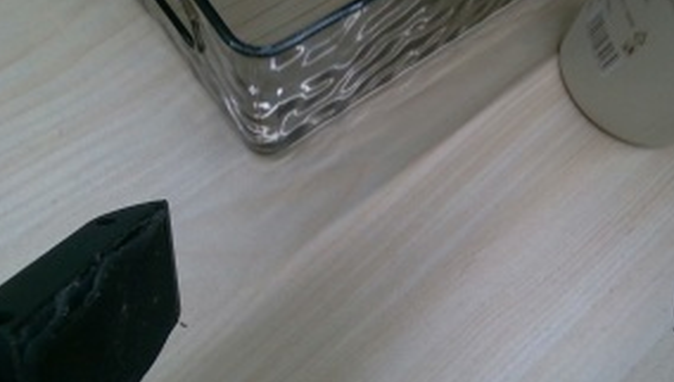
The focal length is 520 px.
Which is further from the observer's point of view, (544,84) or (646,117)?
(544,84)

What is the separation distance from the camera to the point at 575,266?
20.7 cm

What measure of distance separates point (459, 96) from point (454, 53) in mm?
22

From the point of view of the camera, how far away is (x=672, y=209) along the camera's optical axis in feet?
0.720

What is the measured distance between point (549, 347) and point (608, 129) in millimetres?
101

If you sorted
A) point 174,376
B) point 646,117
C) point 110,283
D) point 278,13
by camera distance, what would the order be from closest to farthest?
point 110,283 < point 174,376 < point 646,117 < point 278,13

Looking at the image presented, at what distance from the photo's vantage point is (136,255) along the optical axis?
0.263 feet

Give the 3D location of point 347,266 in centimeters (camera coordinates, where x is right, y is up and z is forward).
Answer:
(0.5, -2.9, 20.0)

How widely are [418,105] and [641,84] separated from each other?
3.55 inches

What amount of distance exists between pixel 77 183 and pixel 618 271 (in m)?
0.220

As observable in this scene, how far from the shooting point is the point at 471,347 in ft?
0.637

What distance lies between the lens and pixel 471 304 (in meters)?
0.199

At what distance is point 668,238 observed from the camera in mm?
215

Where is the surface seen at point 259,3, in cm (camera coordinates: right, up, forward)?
(-3.4, 8.3, 23.3)

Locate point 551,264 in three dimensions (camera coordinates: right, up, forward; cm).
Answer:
(8.9, -3.1, 20.7)

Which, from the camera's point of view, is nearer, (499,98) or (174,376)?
(174,376)

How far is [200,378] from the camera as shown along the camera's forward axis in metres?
0.184

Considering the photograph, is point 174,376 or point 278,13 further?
point 278,13

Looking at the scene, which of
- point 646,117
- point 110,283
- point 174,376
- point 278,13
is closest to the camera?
point 110,283

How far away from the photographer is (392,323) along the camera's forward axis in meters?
0.195

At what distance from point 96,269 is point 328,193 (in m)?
0.140

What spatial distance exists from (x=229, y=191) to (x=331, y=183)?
0.040 metres

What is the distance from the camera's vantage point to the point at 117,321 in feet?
0.249
